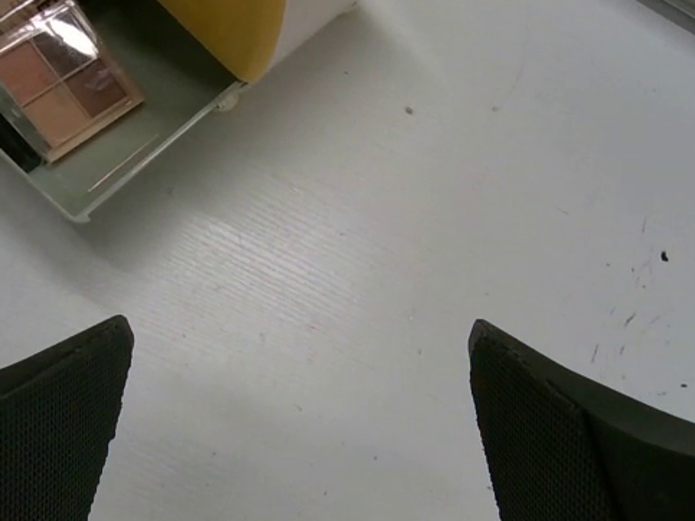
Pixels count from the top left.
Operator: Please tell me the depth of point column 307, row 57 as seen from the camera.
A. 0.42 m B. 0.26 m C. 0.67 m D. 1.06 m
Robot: A. 0.42 m
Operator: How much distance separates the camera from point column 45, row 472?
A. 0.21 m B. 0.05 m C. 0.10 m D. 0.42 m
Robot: C. 0.10 m
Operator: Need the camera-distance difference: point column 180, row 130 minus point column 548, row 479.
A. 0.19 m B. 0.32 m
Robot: A. 0.19 m
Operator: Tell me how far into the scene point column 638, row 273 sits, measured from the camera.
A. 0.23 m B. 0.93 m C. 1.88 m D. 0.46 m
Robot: D. 0.46 m
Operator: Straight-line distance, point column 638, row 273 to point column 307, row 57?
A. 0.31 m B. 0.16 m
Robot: A. 0.31 m
